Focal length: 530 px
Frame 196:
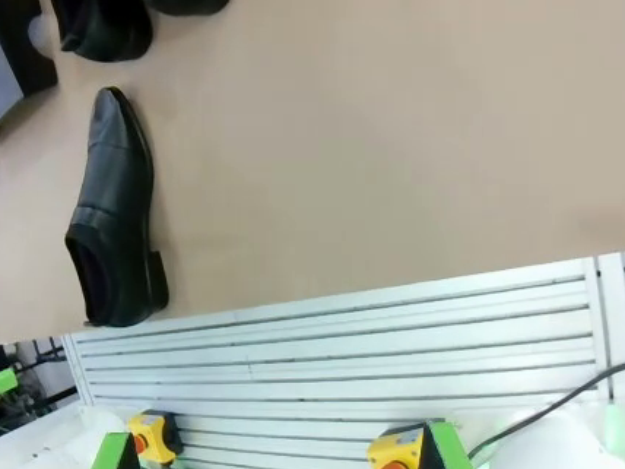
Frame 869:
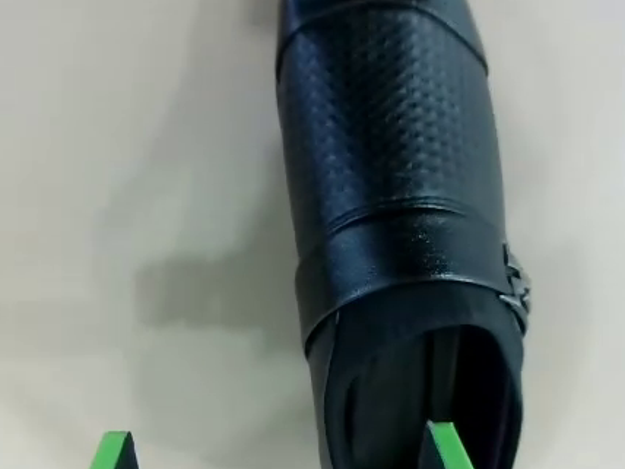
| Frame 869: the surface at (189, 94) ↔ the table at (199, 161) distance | 29 millimeters |
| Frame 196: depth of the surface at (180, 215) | 569 millimeters |
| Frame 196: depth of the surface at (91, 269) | 545 millimeters |
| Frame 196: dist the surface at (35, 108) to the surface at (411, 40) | 561 millimeters |
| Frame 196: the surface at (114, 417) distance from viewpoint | 945 millimeters |
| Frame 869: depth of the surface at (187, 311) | 227 millimeters |
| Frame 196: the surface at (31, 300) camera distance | 799 millimeters |
